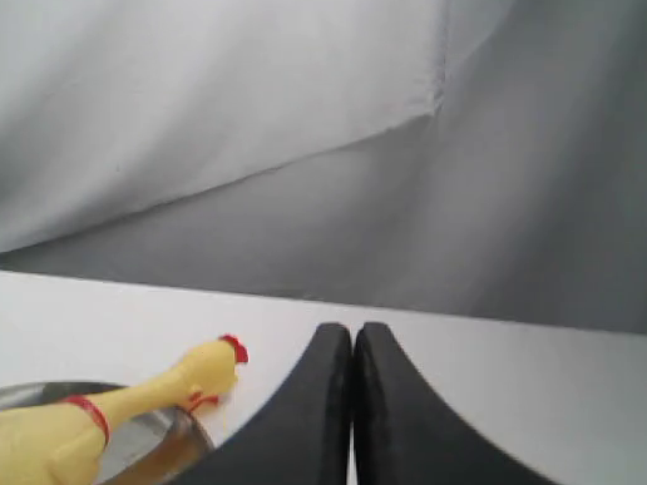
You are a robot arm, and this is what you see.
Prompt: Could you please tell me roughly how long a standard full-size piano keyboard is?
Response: About 1.2 metres.

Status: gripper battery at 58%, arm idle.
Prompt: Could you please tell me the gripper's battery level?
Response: The gripper's battery is at 58%.

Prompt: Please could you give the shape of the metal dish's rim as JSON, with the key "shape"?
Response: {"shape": "round"}

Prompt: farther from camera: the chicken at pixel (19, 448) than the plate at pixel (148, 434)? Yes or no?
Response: no

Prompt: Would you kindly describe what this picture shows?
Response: A yellow toy chicken with red details lies in a shiny metal dish on a white surface, with dark gripper fingers in front and grey fabric behind.

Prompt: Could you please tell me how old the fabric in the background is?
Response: Can't tell from the photo.

